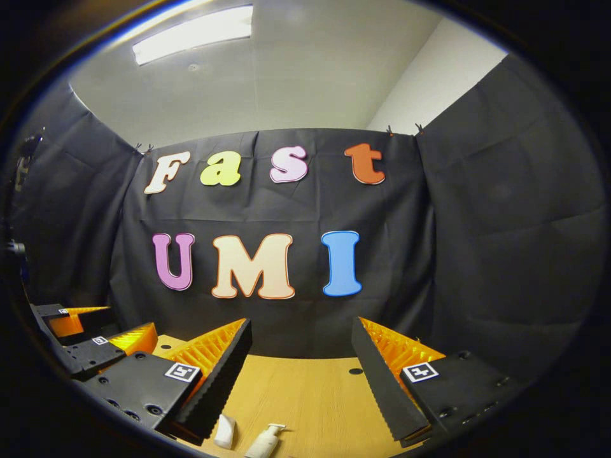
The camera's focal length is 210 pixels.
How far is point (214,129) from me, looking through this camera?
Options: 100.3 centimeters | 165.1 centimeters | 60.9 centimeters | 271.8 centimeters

271.8 centimeters

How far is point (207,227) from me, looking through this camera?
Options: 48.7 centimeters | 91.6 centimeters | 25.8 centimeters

91.6 centimeters

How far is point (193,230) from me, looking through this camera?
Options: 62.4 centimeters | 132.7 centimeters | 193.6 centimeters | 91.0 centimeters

91.0 centimeters

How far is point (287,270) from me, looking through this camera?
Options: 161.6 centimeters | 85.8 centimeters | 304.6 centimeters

85.8 centimeters

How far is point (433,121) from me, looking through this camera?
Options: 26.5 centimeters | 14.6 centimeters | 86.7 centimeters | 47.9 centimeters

86.7 centimeters

